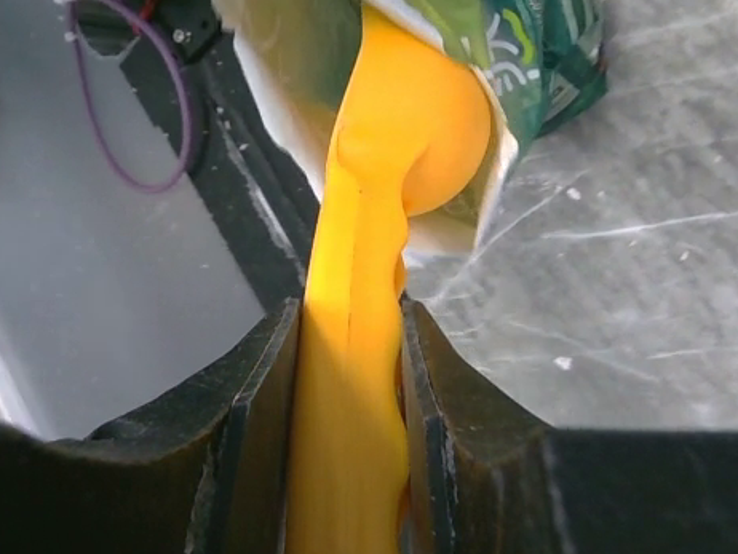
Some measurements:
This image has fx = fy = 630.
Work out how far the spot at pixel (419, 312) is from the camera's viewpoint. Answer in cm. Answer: 13.1cm
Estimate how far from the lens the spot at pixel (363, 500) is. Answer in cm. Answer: 10.5cm
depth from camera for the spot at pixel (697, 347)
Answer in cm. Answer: 35.7cm
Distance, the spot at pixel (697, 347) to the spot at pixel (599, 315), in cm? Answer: 5.5cm
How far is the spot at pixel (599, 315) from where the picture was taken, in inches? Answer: 15.0in
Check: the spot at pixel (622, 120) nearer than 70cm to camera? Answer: yep
